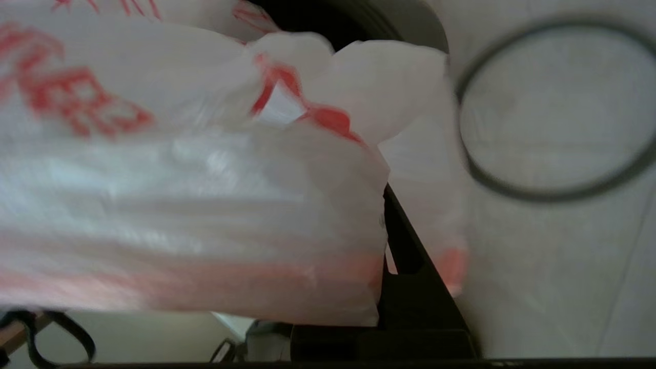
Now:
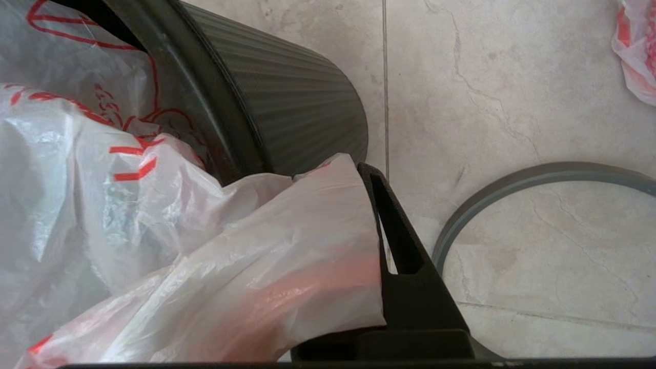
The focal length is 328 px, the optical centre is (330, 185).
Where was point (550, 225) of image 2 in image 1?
[541, 71]
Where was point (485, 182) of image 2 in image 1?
[492, 42]
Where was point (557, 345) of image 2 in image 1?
[547, 168]
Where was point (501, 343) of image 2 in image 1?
[505, 171]
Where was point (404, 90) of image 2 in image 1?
out of view
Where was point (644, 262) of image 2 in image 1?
[614, 93]
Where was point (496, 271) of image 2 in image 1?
[500, 114]
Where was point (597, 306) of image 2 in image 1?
[577, 134]
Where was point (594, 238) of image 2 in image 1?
[575, 78]
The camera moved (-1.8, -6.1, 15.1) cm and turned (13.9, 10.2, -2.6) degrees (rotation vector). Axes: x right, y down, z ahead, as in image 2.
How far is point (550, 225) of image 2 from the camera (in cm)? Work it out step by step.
Same point in image 1: (541, 71)
Lens distortion: small
Corrected for the turn = (541, 71) rotated by (-13.9, -10.2, 2.6) degrees = (461, 168)
Shift in x = 461 - 550 = -89 px
Pixels from centre = 461 - 330 = 131 px
Depth = (focal length × move right - pixels from centre × move ahead) / shift = (328 × (-1.8) - 131 × 15.1) / (-89) = (-590.4 - 1978.1) / (-89) = -2568.5 / (-89) = 28.9 cm
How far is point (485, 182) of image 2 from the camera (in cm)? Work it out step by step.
Same point in image 1: (492, 42)
Lens distortion: small
Corrected for the turn = (492, 42) rotated by (-13.9, -10.2, 2.6) degrees = (420, 141)
Shift in x = 420 - 485 = -65 px
Pixels from centre = 420 - 330 = 90 px
Depth = (focal length × move right - pixels from centre × move ahead) / shift = (328 × (-1.8) - 90 × 15.1) / (-65) = (-590.4 - 1359) / (-65) = -1949.4 / (-65) = 30.0 cm
